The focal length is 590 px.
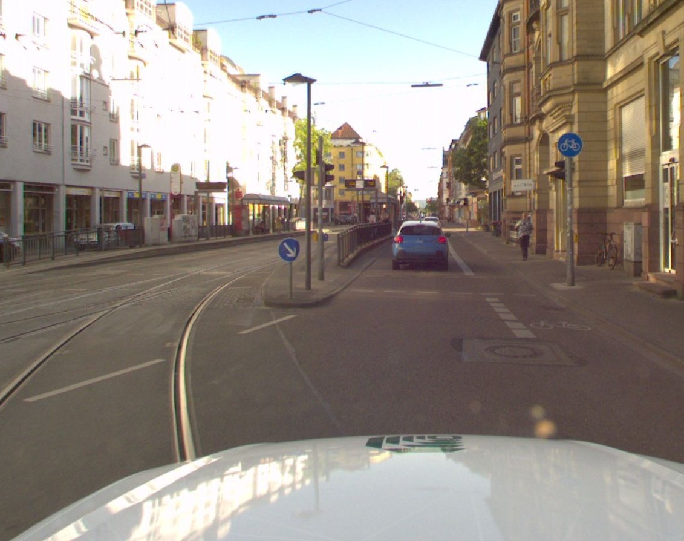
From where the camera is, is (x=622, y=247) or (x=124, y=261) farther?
(x=124, y=261)

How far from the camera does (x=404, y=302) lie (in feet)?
31.7

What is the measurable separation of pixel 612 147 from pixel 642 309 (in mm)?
10112

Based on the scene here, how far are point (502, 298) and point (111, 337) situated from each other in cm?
663

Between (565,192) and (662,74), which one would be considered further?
(565,192)

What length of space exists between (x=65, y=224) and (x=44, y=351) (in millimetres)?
30222

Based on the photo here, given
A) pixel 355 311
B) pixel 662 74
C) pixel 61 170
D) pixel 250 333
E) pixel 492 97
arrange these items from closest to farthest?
pixel 250 333 < pixel 355 311 < pixel 662 74 < pixel 61 170 < pixel 492 97

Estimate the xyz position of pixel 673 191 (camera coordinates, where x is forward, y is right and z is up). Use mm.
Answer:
(10989, 6667, 1539)

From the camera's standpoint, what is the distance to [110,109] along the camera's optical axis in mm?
38554

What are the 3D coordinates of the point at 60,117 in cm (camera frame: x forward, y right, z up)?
(3336, -1515, 841)

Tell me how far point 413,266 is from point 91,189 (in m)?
25.4

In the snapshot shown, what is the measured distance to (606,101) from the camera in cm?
1695

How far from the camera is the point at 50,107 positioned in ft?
106

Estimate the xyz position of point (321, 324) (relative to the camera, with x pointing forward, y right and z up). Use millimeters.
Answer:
(7636, -217, -649)

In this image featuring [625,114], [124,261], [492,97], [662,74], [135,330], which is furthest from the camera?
[492,97]

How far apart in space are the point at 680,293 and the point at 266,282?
7920mm

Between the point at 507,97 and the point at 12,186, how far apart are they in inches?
1004

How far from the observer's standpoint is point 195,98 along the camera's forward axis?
51473mm

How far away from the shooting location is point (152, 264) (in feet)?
68.4

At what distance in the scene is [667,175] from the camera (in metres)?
11.2

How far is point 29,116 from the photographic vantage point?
30.8 meters

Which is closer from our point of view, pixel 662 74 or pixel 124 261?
pixel 662 74

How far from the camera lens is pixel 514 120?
30.8 metres
